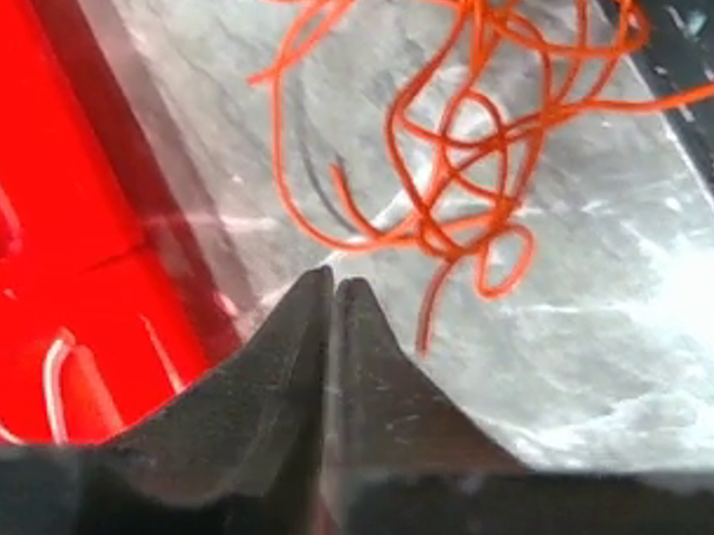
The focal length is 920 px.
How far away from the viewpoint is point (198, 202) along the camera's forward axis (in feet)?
0.851

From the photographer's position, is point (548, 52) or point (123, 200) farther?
point (123, 200)

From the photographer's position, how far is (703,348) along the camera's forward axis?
8.06 inches

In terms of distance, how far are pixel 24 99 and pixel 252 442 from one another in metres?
0.174

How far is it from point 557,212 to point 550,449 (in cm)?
6.1

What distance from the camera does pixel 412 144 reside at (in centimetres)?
22.2

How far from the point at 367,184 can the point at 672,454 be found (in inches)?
3.81

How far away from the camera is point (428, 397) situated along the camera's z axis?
0.312 ft

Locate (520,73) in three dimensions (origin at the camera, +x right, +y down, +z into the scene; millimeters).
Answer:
(37, -44, 204)

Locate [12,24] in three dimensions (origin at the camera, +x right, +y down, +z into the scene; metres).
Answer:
(-0.087, -0.062, 0.229)

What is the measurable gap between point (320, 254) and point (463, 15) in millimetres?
75

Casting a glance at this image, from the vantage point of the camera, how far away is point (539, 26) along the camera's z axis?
0.651 feet

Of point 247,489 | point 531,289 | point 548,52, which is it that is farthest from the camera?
point 531,289

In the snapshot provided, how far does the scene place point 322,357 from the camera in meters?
0.107

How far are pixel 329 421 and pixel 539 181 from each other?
0.133m

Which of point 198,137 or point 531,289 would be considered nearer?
point 531,289

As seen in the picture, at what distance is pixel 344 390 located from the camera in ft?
0.317

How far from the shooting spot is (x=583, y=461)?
0.748 ft

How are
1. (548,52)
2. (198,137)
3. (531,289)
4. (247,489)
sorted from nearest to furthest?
(247,489), (548,52), (531,289), (198,137)

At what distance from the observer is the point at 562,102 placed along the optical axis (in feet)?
0.661

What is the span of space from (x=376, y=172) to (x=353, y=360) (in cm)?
12.9

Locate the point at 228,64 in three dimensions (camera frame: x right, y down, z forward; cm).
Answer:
(-3.4, -5.4, 24.0)

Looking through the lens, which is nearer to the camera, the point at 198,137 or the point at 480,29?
the point at 480,29
